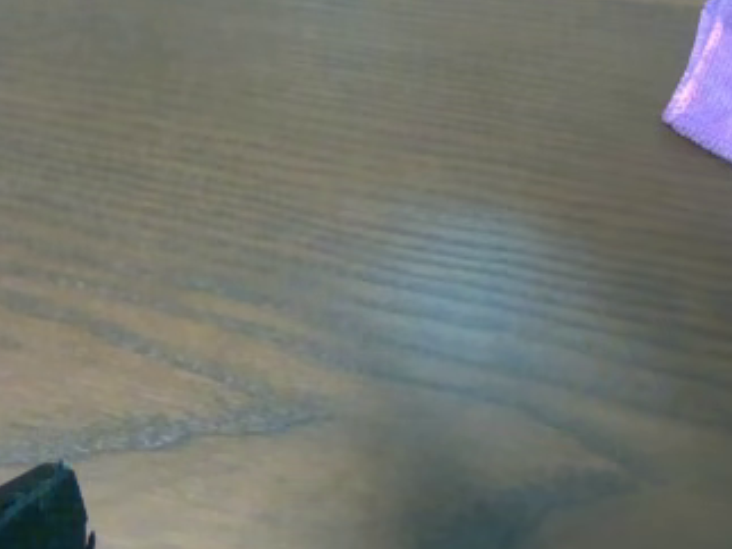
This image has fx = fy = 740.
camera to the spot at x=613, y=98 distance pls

246 millimetres

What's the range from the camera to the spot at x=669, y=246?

216 millimetres

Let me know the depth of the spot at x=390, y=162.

235 millimetres

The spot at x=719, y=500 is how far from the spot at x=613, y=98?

135 millimetres

